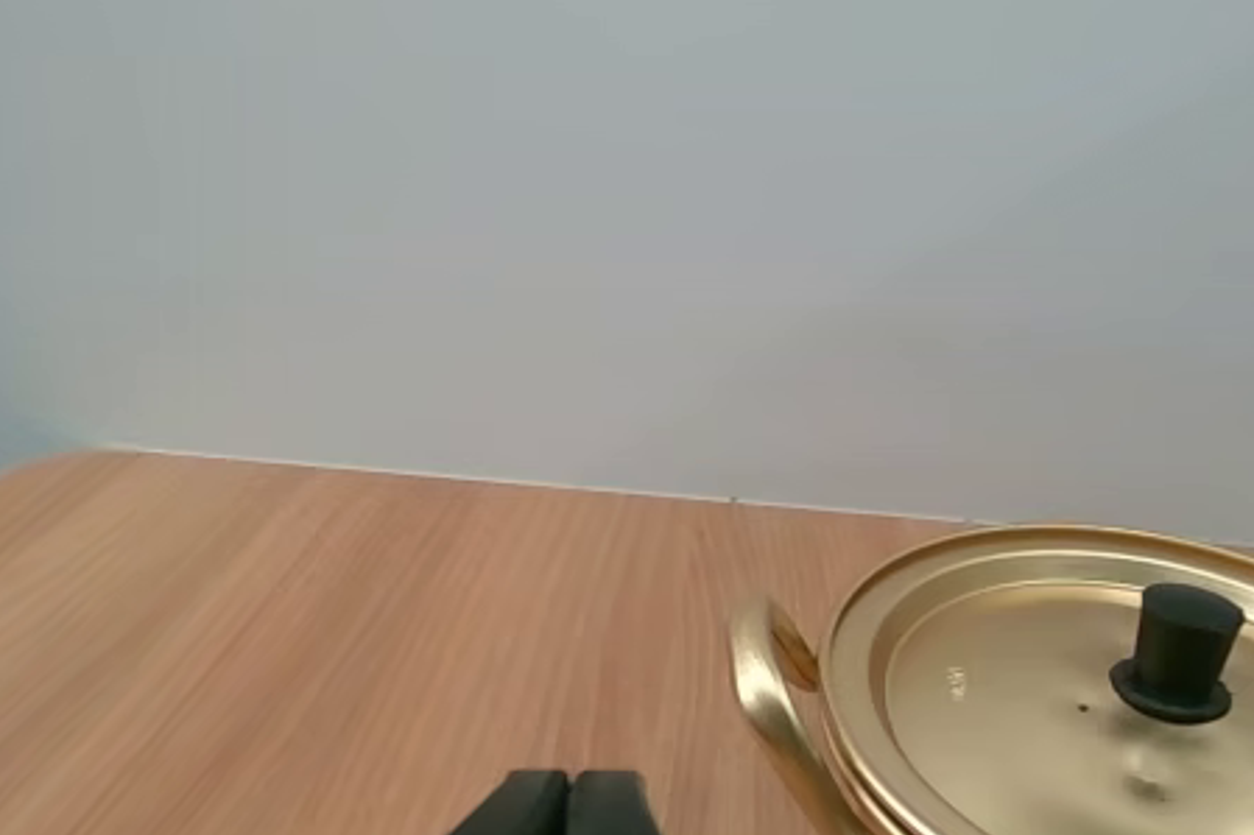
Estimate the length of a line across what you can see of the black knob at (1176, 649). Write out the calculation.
Real span ≈ 3.3 cm
Endpoints: (1166, 721), (1187, 583)
Apparent span = sqrt((1187 - 1166)^2 + (721 - 583)^2) = 140 px
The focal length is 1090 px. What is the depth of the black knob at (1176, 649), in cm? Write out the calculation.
Distance = focal length * real span / apparent span = 1090 * 3.3 / 140 = 25.7 cm
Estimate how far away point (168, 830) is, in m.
0.308
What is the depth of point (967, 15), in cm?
39.7
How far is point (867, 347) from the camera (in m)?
0.466
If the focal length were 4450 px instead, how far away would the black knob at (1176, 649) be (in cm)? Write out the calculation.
Distance = focal length * real span / apparent span = 4450 * 3.3 / 140 = 104.9 cm
